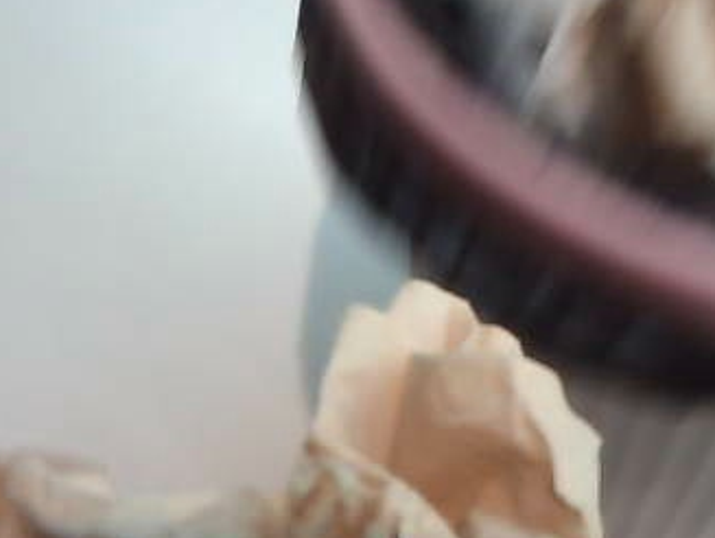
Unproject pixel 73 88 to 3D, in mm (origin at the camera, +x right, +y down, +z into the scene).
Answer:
(-156, -101, 581)

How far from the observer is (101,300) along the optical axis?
493 millimetres

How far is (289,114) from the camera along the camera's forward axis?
56.3cm

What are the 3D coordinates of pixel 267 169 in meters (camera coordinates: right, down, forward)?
(-0.047, -0.053, 0.539)

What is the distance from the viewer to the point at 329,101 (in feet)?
0.725

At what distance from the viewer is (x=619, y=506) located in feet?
0.884

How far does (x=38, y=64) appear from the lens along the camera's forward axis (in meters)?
0.594

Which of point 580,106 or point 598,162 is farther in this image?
point 580,106

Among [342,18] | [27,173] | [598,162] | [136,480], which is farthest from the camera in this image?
[27,173]

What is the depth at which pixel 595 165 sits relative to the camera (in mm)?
182

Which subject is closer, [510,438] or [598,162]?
[510,438]

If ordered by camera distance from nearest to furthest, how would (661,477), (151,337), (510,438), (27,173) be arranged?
(510,438) → (661,477) → (151,337) → (27,173)

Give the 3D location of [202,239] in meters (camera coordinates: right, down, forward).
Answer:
(-0.077, -0.015, 0.513)

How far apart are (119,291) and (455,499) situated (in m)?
0.424

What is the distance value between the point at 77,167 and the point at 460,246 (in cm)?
39.2

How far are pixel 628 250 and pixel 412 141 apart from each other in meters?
0.050

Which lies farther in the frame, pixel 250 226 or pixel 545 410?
pixel 250 226

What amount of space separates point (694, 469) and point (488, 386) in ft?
0.542

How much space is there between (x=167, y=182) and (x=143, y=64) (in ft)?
0.310

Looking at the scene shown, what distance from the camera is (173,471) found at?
17.25 inches

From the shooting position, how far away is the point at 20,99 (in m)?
0.577

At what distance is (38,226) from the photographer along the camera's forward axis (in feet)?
1.712
